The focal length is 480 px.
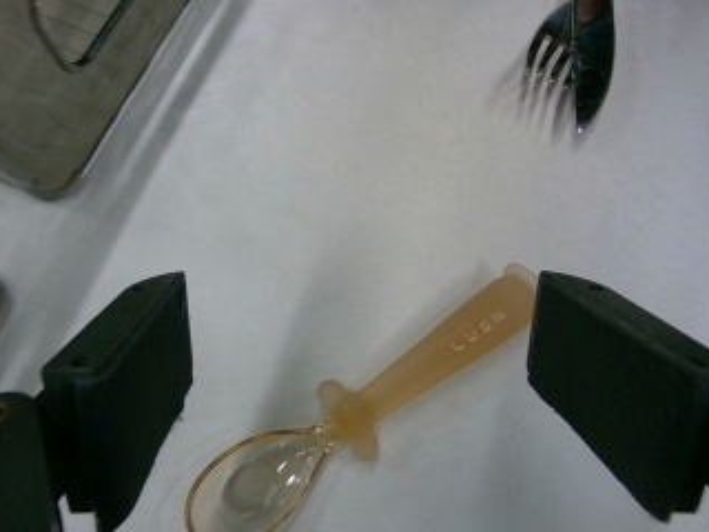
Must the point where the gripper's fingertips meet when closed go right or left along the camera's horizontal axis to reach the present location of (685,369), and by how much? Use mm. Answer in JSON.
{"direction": "right", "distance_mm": 43}

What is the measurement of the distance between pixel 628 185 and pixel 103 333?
19.3cm

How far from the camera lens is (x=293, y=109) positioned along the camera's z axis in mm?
189

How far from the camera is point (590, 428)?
0.087m

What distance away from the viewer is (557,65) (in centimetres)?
20.5

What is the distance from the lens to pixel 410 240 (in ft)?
0.581

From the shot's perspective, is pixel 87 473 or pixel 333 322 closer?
pixel 87 473

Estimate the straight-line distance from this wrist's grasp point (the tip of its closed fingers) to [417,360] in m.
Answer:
0.049

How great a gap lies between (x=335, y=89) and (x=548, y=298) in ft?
0.439

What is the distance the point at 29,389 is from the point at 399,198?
0.142 metres

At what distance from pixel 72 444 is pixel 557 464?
0.481ft

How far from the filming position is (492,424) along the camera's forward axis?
6.32 inches

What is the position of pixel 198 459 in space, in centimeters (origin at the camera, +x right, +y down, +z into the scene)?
(-4.9, 6.1, 14.7)

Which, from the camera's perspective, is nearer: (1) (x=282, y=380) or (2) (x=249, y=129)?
(1) (x=282, y=380)

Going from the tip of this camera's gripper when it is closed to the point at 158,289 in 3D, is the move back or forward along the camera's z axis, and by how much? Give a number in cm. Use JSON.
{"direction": "back", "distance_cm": 2.9}

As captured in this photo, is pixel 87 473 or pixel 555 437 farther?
pixel 555 437

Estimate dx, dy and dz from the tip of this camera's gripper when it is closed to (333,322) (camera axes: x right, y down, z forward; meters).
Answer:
(-0.009, 0.012, 0.051)

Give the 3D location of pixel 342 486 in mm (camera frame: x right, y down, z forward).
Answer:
(-4, 69, 150)

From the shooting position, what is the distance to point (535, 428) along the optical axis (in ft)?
0.529

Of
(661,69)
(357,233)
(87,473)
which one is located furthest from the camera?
(661,69)

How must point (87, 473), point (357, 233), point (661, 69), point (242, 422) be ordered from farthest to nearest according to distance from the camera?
point (661, 69), point (357, 233), point (242, 422), point (87, 473)

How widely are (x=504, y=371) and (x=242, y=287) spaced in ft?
0.307

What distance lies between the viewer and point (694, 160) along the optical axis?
0.652 feet

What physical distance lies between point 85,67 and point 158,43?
0.141 ft

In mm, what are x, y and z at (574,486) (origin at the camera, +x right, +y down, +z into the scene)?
(70, 70, 157)

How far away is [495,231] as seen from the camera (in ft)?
0.595

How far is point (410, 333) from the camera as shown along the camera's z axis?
16.7 centimetres
